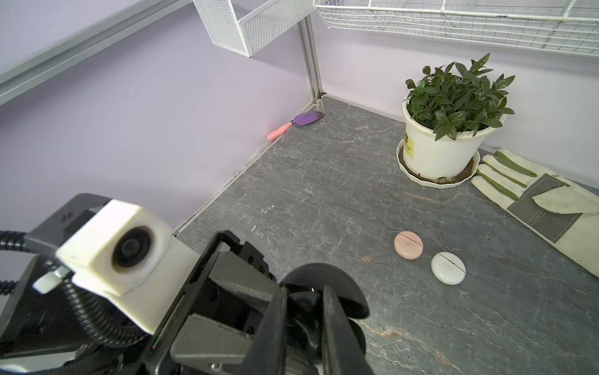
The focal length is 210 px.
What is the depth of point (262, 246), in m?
0.485
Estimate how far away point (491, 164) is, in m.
0.448
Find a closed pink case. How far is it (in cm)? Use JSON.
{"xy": [408, 244], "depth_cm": 39.3}
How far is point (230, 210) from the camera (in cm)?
56.8
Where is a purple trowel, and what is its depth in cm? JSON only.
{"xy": [298, 121], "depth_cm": 69.1}
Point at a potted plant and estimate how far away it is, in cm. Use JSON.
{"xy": [454, 130], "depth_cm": 33.2}
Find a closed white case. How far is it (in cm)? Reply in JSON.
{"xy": [448, 268], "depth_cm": 35.7}
